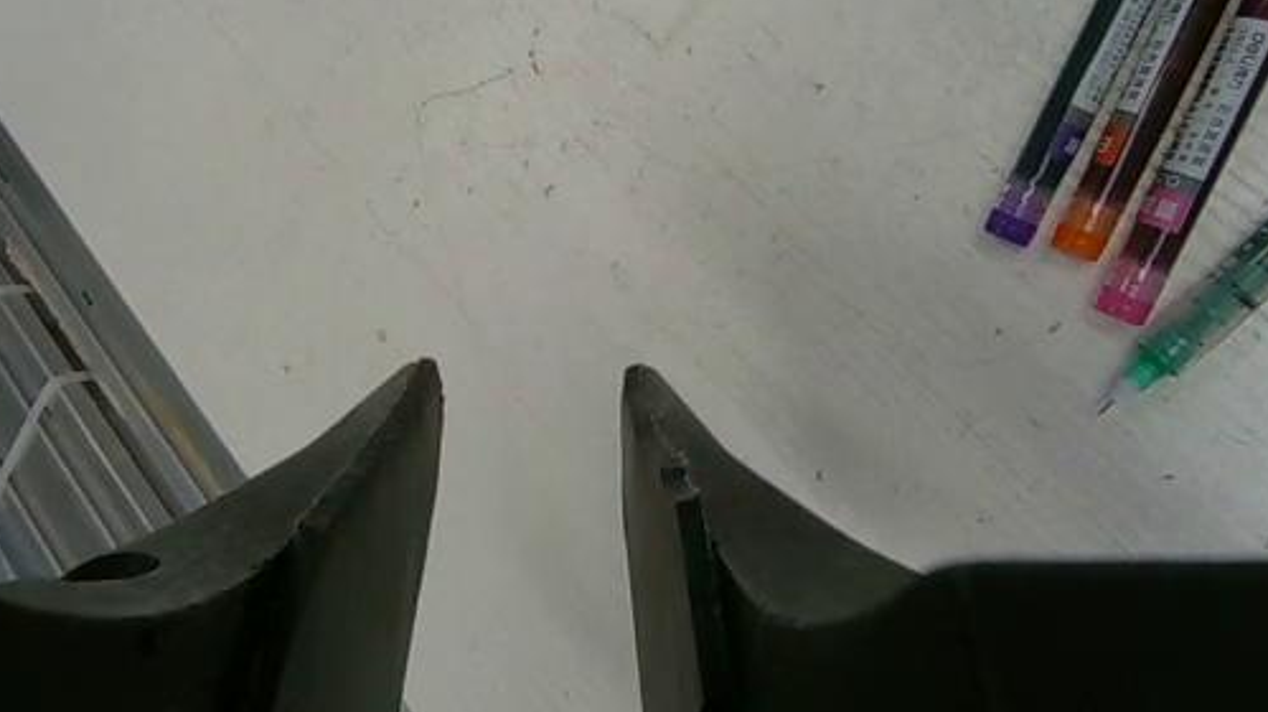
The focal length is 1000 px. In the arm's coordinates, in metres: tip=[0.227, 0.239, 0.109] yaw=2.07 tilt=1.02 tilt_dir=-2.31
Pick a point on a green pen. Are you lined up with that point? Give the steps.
Green pen: at (1160, 359)
Going straight down, the gripper lands at: (731, 369)
Offset right in the picture ≈ 0.087 m
Offset up in the picture ≈ 0.004 m
Picture right, in the arm's axes = (cos(yaw), sin(yaw)) = (cos(2.07), sin(2.07)) = (-0.479, 0.878)
Picture up, in the arm's axes = (-sin(yaw), cos(yaw)) = (-0.878, -0.479)
Move = offset right · picture right + offset up · picture up = 0.087 · (-0.479, 0.878) + 0.004 · (-0.878, -0.479) = (-0.045, 0.074) m
Goal = tip + move = (0.227, 0.239) + (-0.045, 0.074) = (0.182, 0.313) m
Distance to move = √((-0.045)² + 0.074²) = 0.087 m
Lined up (within 0.02 m)? 0.087 ≥ 0.02, so no
